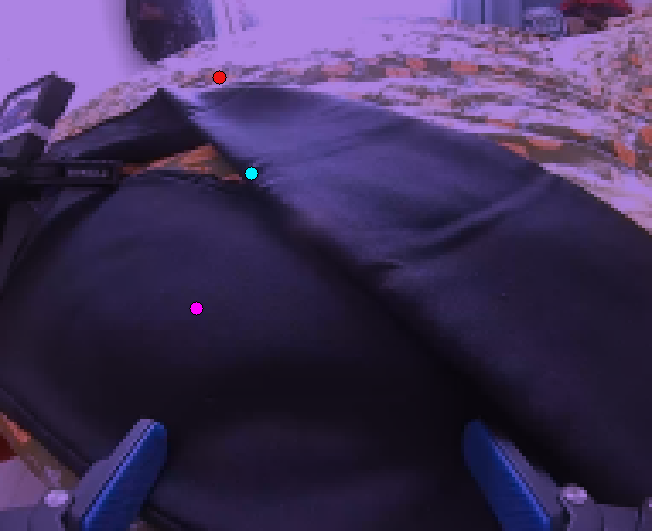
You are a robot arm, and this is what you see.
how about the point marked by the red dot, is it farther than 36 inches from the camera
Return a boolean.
false

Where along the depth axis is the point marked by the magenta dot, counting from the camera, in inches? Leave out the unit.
4.6

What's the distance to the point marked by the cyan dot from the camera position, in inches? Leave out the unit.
7.3

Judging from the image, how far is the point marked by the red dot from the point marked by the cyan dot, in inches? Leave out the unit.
16.7

